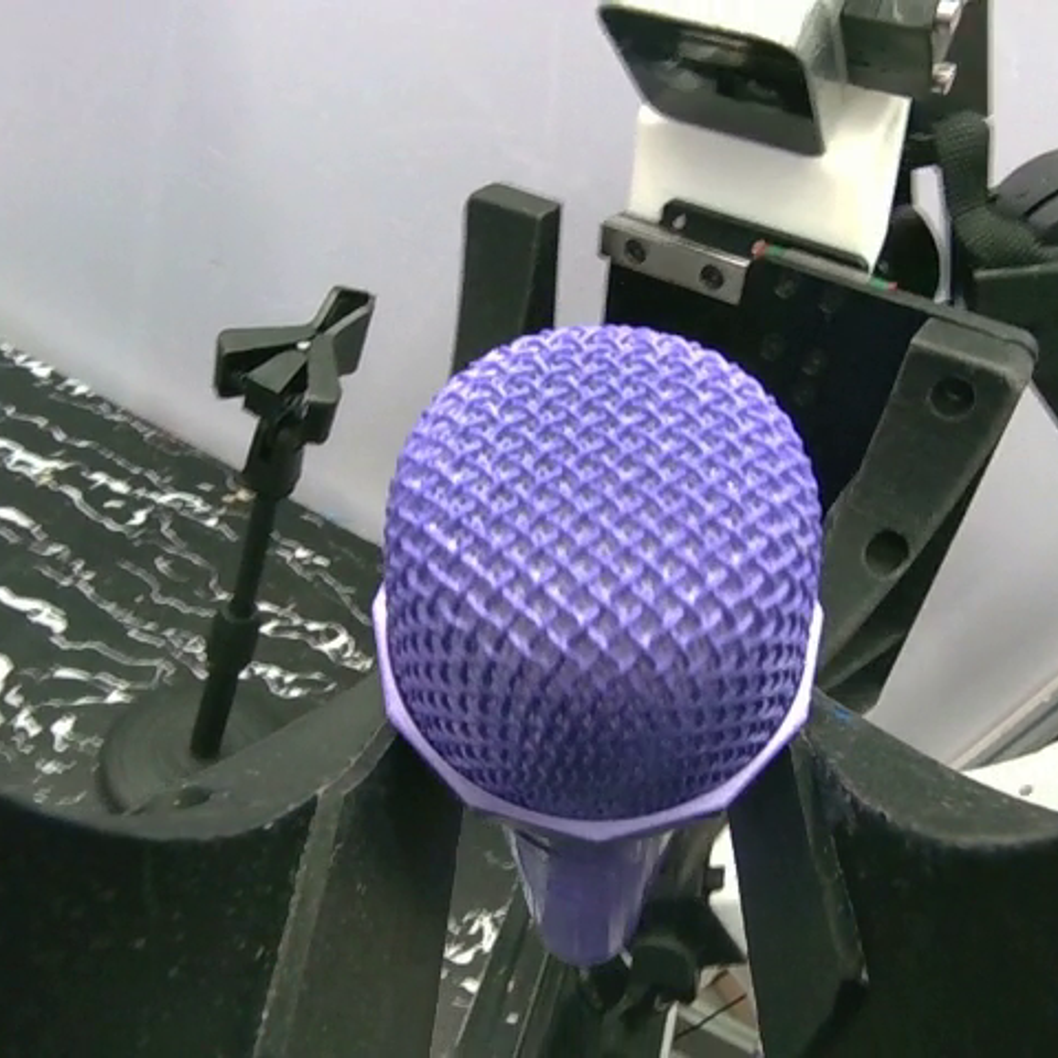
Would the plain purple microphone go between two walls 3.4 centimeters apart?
no
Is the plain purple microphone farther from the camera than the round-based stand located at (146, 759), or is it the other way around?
the round-based stand
